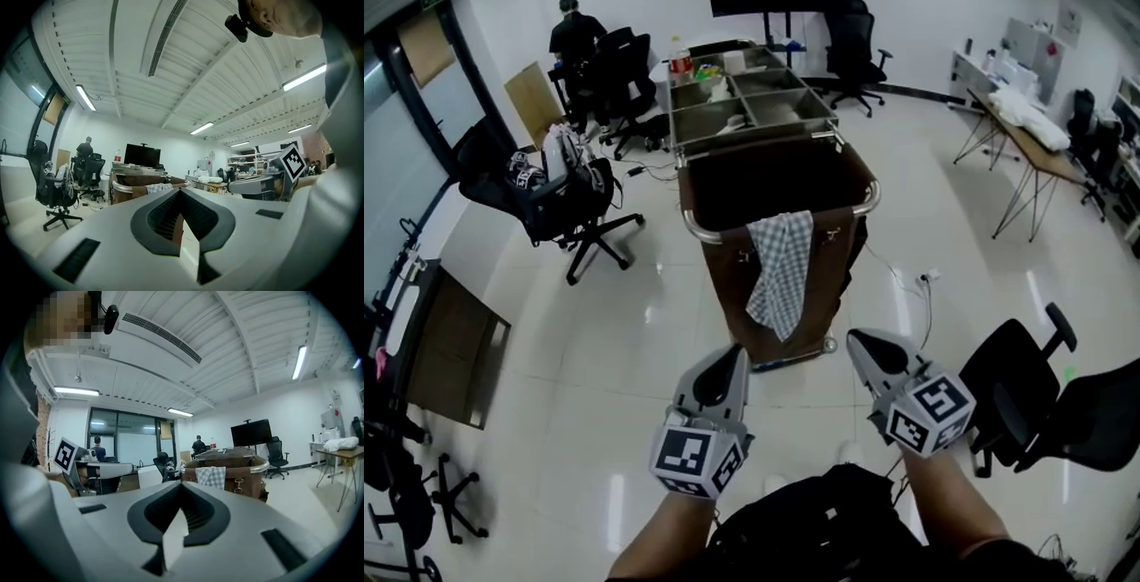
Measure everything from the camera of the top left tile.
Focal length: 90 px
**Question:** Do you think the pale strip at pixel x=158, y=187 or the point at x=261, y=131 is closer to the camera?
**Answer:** The pale strip at pixel x=158, y=187, it seems.

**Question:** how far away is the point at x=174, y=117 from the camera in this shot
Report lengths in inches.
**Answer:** Looks like 130.8 inches.

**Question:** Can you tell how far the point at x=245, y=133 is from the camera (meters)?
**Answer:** Approximately 4.277 meters.

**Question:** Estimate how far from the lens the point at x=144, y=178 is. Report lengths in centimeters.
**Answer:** Looks like 57.2 centimeters.

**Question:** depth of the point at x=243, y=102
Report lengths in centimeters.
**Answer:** 208.7 centimeters from the camera.

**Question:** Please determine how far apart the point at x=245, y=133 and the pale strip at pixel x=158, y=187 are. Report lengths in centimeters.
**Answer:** Roughly 557.7 centimeters in a straight line.

